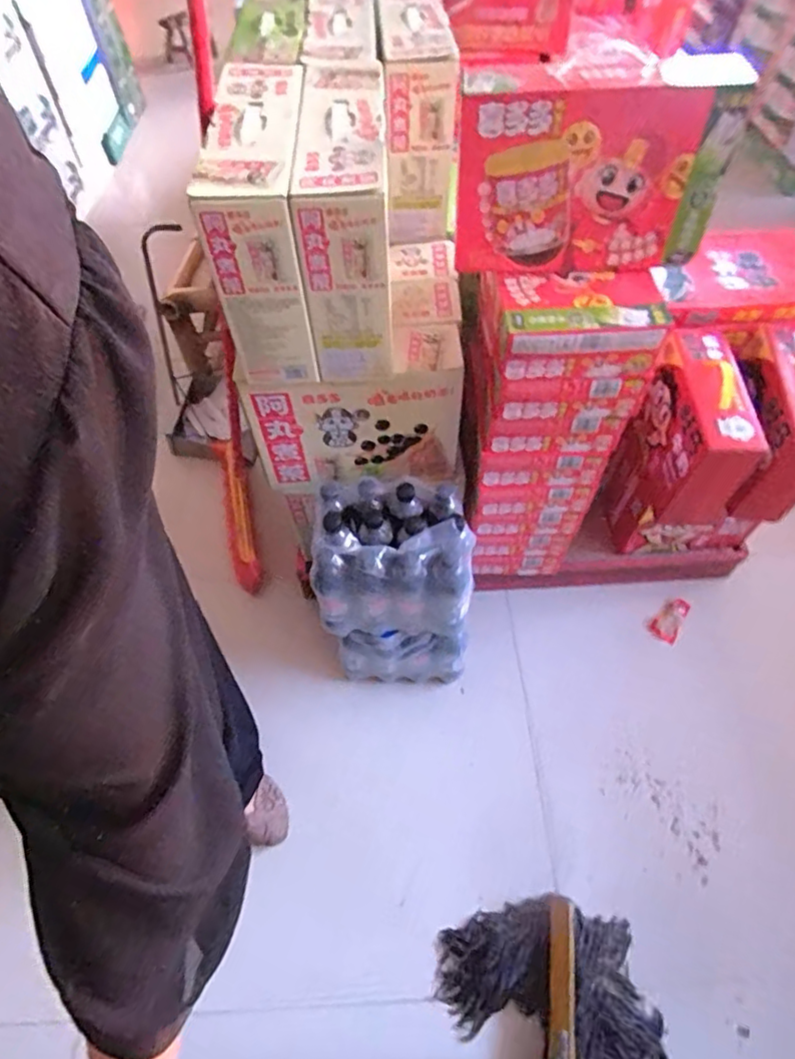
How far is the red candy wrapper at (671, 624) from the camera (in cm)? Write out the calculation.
Edge pixels: (680, 598), (660, 641)
Physical size ≈ 11.0 cm
Apparent size = sqrt((680 - 660)^2 + (641 - 598)^2) = 47 px
Focal length ≈ 570 px
Depth = focal length * physical size / apparent size = 570 * 11.0 / 47 = 133.4 cm
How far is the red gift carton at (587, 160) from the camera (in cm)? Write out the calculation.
Edge pixels: (459, 127), (745, 127)
Physical size ≈ 35.8 cm
Apparent size = 745 - 459 = 286 px
Depth = focal length * physical size / apparent size = 570 * 35.8 / 286 = 71.3 cm
